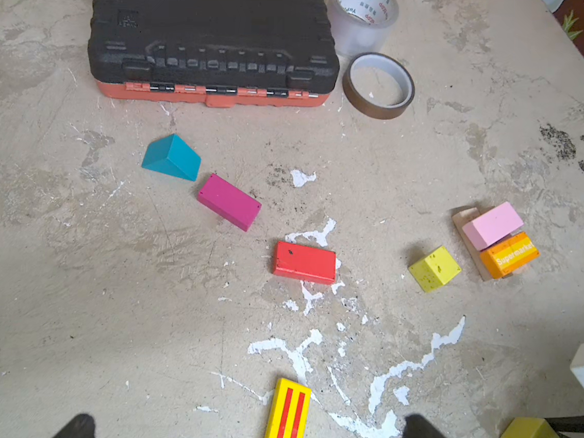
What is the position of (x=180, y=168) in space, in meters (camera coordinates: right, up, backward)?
(-0.115, 0.047, -0.343)

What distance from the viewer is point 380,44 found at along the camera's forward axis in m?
0.502

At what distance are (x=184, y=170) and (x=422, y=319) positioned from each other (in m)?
0.281

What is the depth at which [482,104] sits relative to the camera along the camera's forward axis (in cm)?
53.0

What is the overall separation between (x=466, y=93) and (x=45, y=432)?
60.8 centimetres

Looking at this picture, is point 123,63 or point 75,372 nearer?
point 75,372

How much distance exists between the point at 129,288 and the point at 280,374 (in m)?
0.155

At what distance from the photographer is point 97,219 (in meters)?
0.315

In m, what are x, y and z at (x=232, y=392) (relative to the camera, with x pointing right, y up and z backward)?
(-0.052, -0.140, -0.287)

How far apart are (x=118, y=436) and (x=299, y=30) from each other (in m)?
0.415

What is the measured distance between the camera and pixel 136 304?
29.3 centimetres

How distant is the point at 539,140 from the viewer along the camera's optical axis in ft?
1.733

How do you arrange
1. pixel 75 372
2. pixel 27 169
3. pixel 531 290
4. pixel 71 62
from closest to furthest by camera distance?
1. pixel 75 372
2. pixel 27 169
3. pixel 71 62
4. pixel 531 290

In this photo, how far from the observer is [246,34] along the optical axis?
1.251 feet

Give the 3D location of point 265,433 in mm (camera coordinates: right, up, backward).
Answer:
(-23, -165, -275)

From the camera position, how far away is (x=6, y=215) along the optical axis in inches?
11.49

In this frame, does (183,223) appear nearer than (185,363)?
No

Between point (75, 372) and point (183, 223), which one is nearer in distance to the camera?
point (75, 372)

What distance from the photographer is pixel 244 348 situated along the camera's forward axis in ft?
1.000

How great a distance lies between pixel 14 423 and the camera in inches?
9.19

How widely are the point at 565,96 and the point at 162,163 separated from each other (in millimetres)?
598

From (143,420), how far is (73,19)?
1.415 ft

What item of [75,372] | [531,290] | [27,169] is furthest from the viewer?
[531,290]
